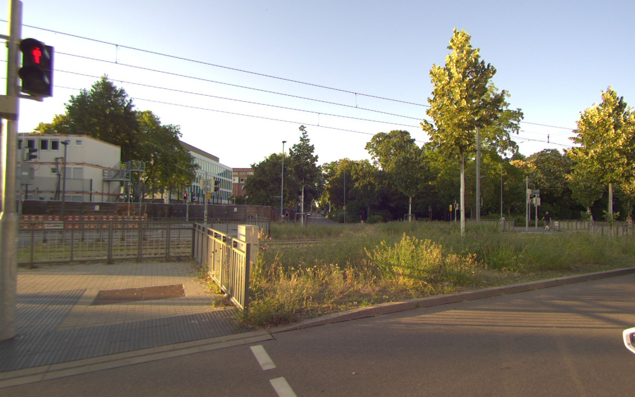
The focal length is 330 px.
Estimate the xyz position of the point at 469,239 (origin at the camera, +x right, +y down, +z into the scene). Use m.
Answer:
(3.96, 1.03, 8.51)

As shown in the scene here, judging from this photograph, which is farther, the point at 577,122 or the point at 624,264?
the point at 577,122

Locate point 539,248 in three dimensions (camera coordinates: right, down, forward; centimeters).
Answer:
(531, 116, 780)

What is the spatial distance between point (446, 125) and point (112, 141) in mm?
48131

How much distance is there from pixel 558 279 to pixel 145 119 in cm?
6187

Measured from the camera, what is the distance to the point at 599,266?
7.83m

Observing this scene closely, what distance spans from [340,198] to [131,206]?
146 feet

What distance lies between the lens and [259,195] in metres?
41.8

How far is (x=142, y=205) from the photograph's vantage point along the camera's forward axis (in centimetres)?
3217

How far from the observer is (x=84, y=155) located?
34.2m

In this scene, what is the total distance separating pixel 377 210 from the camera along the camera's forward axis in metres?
54.6

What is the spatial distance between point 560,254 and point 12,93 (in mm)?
10678

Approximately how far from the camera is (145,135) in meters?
56.6

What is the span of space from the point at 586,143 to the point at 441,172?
132ft

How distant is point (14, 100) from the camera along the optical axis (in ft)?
11.5

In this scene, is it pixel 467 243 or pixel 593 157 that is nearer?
pixel 467 243

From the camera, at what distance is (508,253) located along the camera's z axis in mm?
7736

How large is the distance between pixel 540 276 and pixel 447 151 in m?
4.72

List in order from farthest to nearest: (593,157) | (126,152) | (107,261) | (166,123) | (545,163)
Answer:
(166,123)
(545,163)
(126,152)
(593,157)
(107,261)

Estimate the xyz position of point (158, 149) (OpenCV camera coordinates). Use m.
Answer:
(-26.43, -7.83, 54.88)

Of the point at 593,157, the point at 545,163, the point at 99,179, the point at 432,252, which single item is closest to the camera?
the point at 432,252

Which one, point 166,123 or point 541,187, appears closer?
point 541,187

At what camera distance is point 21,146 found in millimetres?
34170
